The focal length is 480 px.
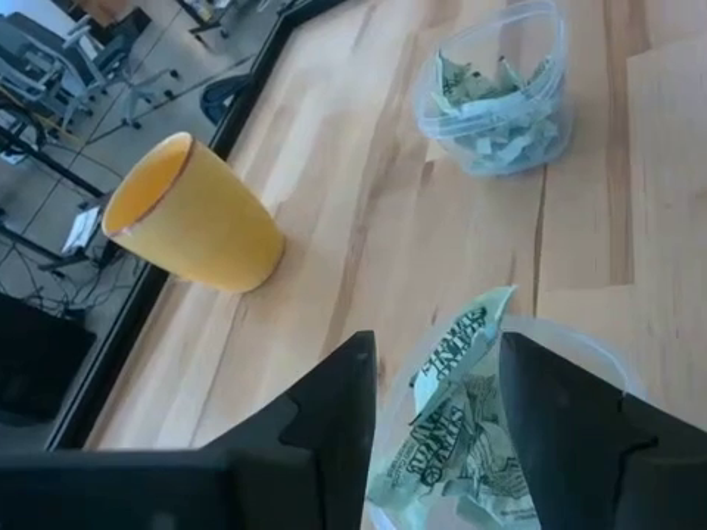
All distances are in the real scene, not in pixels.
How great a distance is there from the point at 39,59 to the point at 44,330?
2.62m

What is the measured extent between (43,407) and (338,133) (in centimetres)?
248.8

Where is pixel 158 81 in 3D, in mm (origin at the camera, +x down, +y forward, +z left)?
(-1544, 4168, 1631)

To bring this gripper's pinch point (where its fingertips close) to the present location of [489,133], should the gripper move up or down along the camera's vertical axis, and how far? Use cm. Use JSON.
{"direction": "up", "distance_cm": 8.9}

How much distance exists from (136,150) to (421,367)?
4.00m

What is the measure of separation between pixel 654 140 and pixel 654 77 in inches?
1.89

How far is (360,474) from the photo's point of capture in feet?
0.27

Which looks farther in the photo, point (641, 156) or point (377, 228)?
point (377, 228)

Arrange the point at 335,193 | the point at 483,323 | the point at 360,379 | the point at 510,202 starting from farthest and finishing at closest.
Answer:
1. the point at 335,193
2. the point at 510,202
3. the point at 483,323
4. the point at 360,379

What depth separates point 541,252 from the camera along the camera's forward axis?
0.24 meters

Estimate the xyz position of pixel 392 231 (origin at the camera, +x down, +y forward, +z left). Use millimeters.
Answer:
(-22, 313, -26)

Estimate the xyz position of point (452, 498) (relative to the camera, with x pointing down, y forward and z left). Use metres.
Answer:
(0.075, 0.149, -0.032)

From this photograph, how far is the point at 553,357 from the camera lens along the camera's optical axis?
0.285ft

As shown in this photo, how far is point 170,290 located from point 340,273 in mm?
207

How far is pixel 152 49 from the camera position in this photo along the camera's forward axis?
489.7 cm

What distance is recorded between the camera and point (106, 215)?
0.34 metres

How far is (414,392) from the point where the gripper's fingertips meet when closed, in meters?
0.07

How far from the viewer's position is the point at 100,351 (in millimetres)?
432

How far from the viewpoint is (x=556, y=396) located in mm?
74

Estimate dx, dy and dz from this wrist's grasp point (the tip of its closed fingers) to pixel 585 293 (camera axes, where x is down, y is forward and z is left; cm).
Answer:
(-0.7, 10.2, -8.7)

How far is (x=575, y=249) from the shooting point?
0.23 metres

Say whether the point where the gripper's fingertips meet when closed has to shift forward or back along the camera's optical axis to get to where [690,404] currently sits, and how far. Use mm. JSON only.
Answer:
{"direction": "forward", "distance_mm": 55}

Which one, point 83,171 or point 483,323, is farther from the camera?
point 83,171

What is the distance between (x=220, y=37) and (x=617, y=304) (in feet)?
14.54

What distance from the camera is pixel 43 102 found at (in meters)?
3.99

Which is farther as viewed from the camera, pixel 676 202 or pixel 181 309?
pixel 181 309

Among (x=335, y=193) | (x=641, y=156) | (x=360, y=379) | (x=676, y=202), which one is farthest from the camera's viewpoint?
(x=335, y=193)
